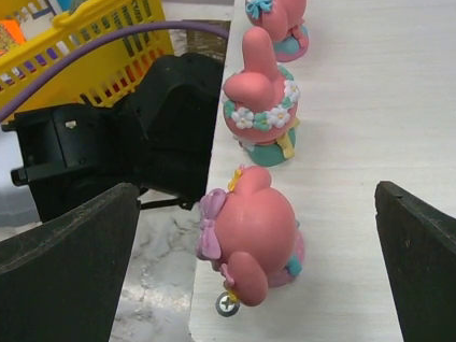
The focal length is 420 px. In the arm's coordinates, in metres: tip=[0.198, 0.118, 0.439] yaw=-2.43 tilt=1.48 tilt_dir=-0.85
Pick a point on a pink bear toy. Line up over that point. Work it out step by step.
Pink bear toy: at (251, 238)
Where the gripper would land: (280, 266)
Gap right in the picture: about -0.006 m
Gap up in the picture: about -0.005 m (measured in the arm's xy plane; from this camera angle, the point appears above the landing spot)
Picture right, in the arm's axes = (cos(yaw), sin(yaw)) = (cos(-2.43), sin(-2.43)) = (-0.757, -0.653)
Picture up, in the arm's axes = (-sin(yaw), cos(yaw)) = (0.653, -0.757)
Move = gap right * picture right + gap up * picture up = -0.006 * (-0.757, -0.653) + (-0.005) * (0.653, -0.757) = (0.001, 0.008) m
New position = tip + move = (0.198, 0.118) + (0.001, 0.008) = (0.199, 0.126) m
Length of the move = sqrt(0.001^2 + 0.008^2) = 0.008 m
Lined up already (within 0.02 m)? 0.008 < 0.02, so yes
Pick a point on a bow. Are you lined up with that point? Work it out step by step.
Bow: at (260, 5)
Where the gripper would land: (280, 266)
Gap right in the picture: about -0.003 m
Gap up in the picture: about 0.137 m
Picture right, in the arm's axes = (cos(yaw), sin(yaw)) = (cos(-2.43), sin(-2.43)) = (-0.757, -0.653)
Picture up, in the arm's axes = (-sin(yaw), cos(yaw)) = (0.653, -0.757)
Move = gap right * picture right + gap up * picture up = -0.003 * (-0.757, -0.653) + 0.137 * (0.653, -0.757) = (0.092, -0.102) m
New position = tip + move = (0.198, 0.118) + (0.092, -0.102) = (0.290, 0.016) m
Length of the move = sqrt(0.092^2 + (-0.102)^2) = 0.137 m
Lined up (within 0.02 m)? 0.137 >= 0.02, so no
